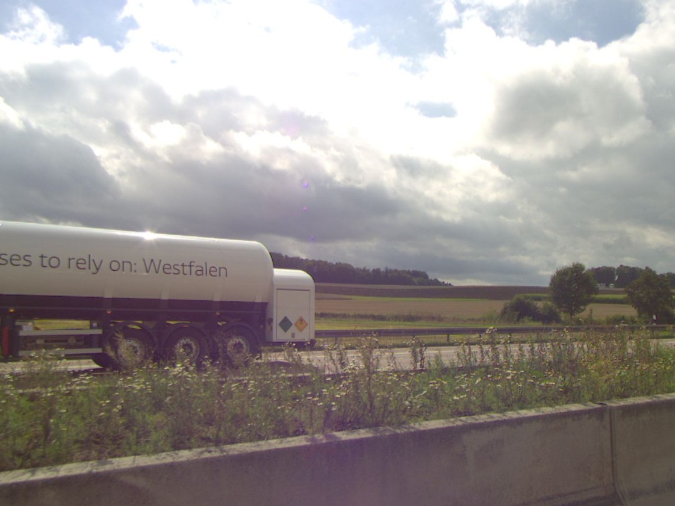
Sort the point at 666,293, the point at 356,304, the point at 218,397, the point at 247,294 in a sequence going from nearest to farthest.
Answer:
the point at 218,397
the point at 247,294
the point at 356,304
the point at 666,293

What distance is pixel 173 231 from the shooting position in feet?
48.4

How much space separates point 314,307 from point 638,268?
224 feet

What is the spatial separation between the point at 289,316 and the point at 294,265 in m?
1.38

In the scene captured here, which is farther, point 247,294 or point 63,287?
point 247,294

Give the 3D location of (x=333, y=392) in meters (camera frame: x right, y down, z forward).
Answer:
(-0.03, 0.72, 3.12)

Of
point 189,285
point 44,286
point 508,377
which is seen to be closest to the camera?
point 508,377

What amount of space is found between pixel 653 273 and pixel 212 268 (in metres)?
71.4

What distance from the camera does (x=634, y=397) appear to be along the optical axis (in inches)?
157

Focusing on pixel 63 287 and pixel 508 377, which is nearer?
pixel 508 377

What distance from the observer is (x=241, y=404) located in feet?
10.8

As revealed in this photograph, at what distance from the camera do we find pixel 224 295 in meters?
14.9

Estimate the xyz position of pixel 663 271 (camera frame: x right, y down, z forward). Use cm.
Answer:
(3895, 216, 7239)

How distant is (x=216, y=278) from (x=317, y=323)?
307 centimetres

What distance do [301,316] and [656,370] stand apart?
11.9 m

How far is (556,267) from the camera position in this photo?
73.6 m

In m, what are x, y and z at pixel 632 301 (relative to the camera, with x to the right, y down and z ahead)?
(35.93, 5.70, 73.41)

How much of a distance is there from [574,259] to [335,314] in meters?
63.9

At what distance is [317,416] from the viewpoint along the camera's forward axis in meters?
2.81

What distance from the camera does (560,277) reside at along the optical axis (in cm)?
7235

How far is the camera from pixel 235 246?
1528cm

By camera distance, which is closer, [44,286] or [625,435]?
[625,435]

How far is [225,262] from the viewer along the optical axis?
48.7 ft
